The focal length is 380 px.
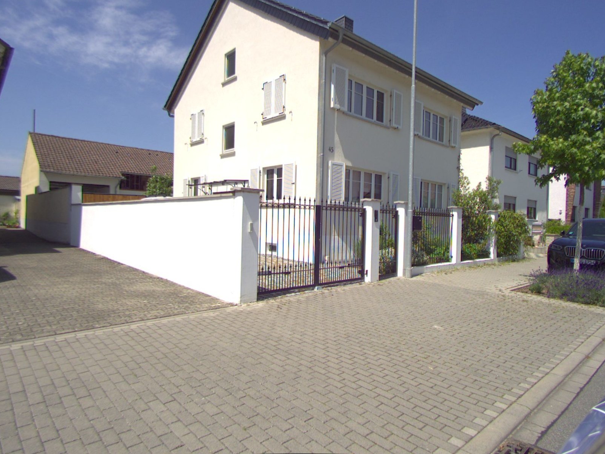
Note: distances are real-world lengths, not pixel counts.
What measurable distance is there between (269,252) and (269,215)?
125cm

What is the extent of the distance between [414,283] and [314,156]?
16.0 feet

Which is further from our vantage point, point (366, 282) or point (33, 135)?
point (33, 135)

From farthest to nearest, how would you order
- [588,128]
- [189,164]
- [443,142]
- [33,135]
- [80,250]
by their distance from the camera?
[33,135] > [189,164] > [443,142] > [80,250] > [588,128]

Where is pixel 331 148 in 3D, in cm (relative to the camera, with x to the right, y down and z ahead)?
(90, -233, 1159)

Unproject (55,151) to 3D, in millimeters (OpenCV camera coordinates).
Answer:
(-16542, -4838, 25127)

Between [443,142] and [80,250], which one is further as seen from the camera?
[443,142]

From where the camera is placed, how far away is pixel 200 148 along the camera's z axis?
16.8 m

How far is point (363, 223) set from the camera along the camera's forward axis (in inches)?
336

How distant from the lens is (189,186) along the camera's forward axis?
1751 centimetres

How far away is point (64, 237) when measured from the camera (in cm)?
1671

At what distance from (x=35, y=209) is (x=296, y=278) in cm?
2256

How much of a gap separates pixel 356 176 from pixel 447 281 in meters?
5.24

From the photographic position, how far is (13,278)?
779 centimetres

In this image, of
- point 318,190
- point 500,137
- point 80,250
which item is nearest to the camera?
point 318,190

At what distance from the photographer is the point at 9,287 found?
6.86 m

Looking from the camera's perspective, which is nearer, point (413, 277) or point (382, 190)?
point (413, 277)

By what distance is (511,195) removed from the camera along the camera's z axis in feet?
73.5

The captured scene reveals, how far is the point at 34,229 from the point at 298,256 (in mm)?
20534

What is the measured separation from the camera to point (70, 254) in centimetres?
1224

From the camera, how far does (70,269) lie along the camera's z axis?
357 inches

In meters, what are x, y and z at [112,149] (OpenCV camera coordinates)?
(-14.66, -5.76, 28.98)

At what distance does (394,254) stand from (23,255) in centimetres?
1107
